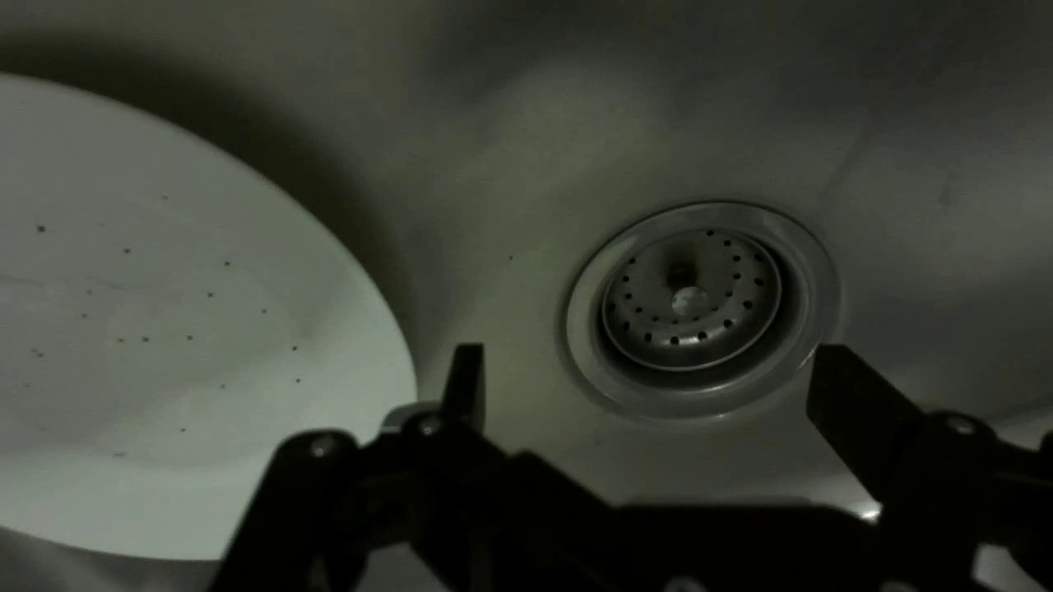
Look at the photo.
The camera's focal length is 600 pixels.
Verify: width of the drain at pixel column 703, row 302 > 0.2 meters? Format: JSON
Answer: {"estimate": false}
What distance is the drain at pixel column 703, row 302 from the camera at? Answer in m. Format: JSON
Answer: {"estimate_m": 0.259}
